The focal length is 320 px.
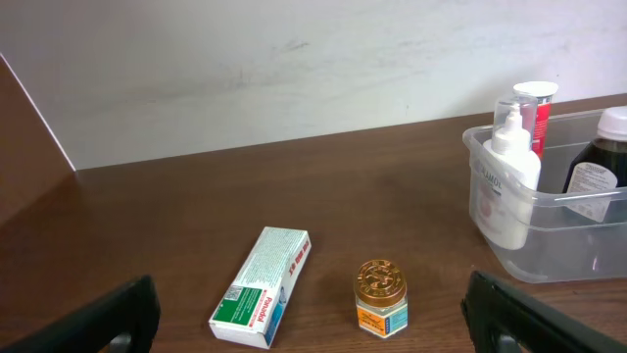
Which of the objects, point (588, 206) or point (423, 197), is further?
point (423, 197)

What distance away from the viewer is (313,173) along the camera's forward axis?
506mm

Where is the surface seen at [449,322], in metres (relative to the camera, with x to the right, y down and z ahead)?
(0.109, 0.117, 0.256)

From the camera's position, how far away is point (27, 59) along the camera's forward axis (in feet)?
1.890

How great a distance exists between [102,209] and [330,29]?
481mm

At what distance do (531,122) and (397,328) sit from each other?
20.8 cm

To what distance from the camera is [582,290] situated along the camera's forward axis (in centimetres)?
26.0

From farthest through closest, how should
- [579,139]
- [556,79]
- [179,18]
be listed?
[556,79]
[179,18]
[579,139]

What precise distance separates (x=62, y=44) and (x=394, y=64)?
59.3 cm

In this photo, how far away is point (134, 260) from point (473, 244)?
391 mm

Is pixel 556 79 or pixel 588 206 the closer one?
pixel 588 206

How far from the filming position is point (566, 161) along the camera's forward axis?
338mm

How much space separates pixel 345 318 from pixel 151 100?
545mm

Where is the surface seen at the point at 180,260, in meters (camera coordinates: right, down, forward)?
(-0.159, 0.098, 0.375)

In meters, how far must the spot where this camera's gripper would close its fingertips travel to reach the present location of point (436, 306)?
0.218

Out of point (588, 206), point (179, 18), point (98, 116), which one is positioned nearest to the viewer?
point (588, 206)

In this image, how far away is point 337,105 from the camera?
601 millimetres

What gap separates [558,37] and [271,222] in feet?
1.875

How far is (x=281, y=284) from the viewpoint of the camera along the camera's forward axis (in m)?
0.285

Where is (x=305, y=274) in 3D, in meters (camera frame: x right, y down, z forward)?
(-0.010, 0.099, 0.325)

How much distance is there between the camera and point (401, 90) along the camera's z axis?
58.5 cm

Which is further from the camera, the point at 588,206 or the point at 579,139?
the point at 579,139

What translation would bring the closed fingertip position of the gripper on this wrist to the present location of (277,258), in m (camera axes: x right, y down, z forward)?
(-0.035, 0.045, 0.213)

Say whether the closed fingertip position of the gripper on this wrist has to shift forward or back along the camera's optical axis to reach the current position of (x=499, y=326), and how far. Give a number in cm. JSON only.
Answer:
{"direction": "back", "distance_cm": 1.7}

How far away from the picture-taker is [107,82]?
0.592 m

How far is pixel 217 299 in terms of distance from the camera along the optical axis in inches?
12.37

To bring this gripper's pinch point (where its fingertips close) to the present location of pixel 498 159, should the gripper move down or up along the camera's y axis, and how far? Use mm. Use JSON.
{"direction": "up", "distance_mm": 49}
